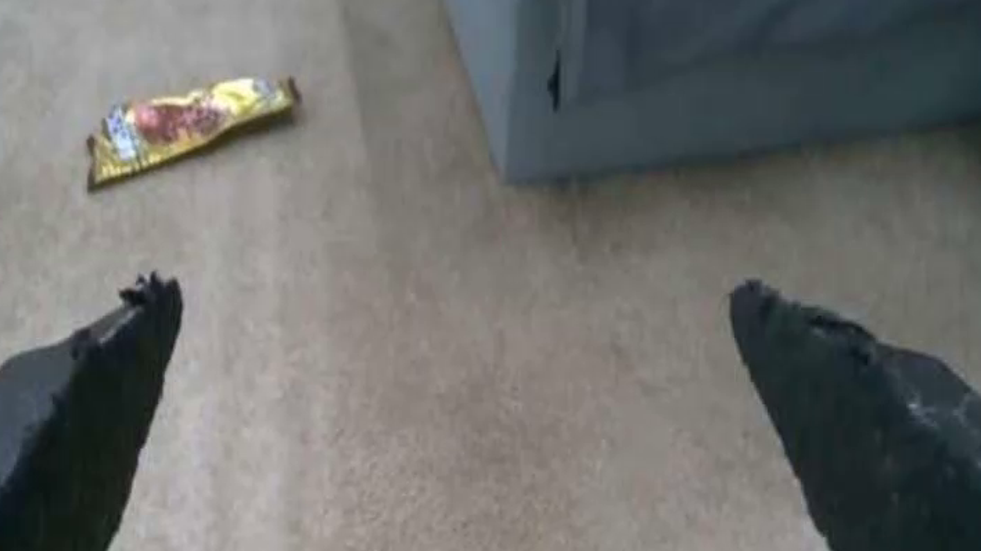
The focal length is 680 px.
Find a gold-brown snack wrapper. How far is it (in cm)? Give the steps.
Position in the image: (140, 136)
Endpoints: (90, 153), (293, 79)
Apparent size = √((293 - 90)² + (153 - 79)²) = 216 px
True size ≈ 19.8 cm
Depth = focal length × true size / apparent size = 680 × 19.8 / 216 = 62.3 cm
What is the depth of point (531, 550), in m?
0.42
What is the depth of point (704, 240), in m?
0.56
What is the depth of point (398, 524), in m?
0.43
